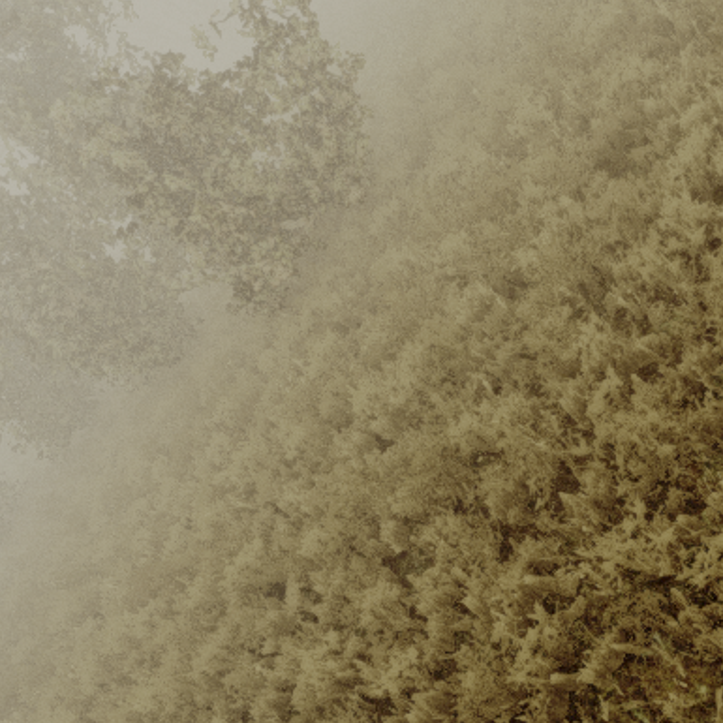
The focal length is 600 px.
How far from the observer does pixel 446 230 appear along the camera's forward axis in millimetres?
7620

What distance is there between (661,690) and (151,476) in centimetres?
936

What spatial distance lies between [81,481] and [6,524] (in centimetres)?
566

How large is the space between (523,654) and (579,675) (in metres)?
0.40

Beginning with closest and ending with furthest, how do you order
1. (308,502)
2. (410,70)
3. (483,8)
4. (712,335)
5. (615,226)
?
1. (712,335)
2. (615,226)
3. (308,502)
4. (483,8)
5. (410,70)

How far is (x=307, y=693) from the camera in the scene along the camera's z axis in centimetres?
485

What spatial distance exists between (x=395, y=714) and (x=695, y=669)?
2.32 m

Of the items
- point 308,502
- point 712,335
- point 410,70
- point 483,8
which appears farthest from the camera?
point 410,70

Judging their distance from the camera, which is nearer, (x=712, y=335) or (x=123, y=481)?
(x=712, y=335)

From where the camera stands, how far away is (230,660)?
5.92 m

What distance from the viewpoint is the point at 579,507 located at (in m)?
3.84

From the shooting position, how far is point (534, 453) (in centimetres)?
434

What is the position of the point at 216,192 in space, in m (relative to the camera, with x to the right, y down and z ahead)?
(-2.13, -2.44, 9.82)

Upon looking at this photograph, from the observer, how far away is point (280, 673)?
5066mm

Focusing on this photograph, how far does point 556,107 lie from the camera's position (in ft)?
24.8

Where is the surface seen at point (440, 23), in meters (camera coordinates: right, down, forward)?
(1.61, -6.41, 12.78)

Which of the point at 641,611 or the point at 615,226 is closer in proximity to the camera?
the point at 641,611

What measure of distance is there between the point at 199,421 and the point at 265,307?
2216mm

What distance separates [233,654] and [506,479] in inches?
145

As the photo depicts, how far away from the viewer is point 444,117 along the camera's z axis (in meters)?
10.00

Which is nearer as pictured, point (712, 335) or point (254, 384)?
point (712, 335)

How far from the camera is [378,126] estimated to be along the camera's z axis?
42.6 feet

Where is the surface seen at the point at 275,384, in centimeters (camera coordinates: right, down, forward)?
(-123, 39, 894)
